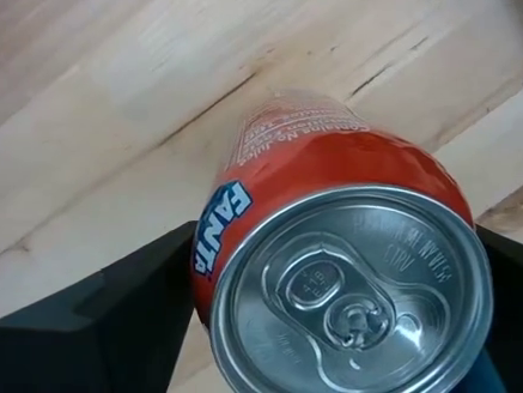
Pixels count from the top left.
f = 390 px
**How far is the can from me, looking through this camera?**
~7.3 cm.

